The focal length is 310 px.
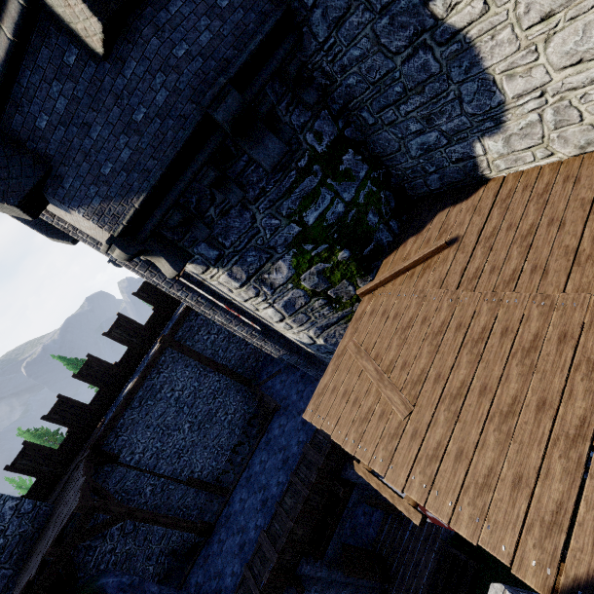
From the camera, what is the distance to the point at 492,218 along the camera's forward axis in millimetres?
5312

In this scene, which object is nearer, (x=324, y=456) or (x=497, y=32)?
(x=497, y=32)

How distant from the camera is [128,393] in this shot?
44.2 feet

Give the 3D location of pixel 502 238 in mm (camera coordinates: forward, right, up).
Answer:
(4935, 3309, 943)

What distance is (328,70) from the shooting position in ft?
18.5

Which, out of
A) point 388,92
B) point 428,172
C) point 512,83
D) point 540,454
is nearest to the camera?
point 540,454

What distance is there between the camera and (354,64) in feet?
17.3

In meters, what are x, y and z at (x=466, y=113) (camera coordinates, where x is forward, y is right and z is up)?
(5.04, 2.79, 3.01)

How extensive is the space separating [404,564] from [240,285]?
11921mm

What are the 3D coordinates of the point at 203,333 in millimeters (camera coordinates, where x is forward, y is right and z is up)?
(15028, -4488, -1755)

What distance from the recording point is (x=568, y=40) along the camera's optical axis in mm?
3679

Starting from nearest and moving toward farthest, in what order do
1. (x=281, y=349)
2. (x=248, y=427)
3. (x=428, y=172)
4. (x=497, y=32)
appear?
(x=497, y=32) → (x=428, y=172) → (x=281, y=349) → (x=248, y=427)

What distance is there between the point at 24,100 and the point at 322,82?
4788mm

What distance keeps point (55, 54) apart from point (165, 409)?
13489 millimetres

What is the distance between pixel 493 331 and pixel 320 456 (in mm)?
7942

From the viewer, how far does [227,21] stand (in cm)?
452

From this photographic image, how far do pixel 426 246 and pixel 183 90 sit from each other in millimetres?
4928

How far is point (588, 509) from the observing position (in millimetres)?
2740

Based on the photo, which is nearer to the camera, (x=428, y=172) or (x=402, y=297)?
(x=402, y=297)

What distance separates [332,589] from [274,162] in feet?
44.7

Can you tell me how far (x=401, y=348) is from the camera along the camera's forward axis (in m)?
5.22

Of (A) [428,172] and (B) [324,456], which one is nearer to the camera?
(A) [428,172]

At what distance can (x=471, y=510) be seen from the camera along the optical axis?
3351 mm
